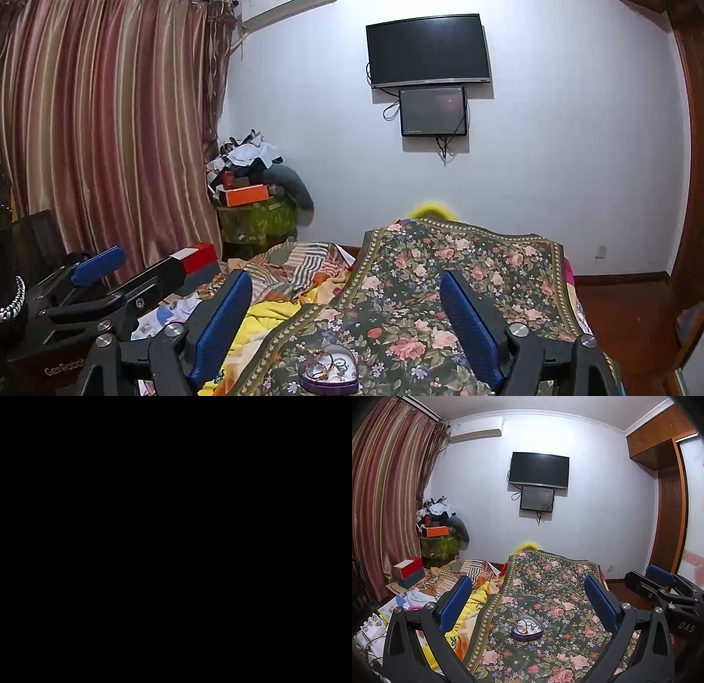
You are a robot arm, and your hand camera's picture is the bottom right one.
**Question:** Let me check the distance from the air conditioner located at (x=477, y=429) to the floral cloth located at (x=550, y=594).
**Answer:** I'd say 6.9 ft.

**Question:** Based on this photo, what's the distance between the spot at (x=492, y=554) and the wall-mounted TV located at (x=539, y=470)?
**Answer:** About 4.1 ft.

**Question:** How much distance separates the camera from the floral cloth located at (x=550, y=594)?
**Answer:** That's 1.9 ft.

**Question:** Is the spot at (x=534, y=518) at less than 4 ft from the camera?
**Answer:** no

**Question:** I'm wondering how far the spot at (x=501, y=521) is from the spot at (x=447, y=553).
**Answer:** Around 2.7 ft.

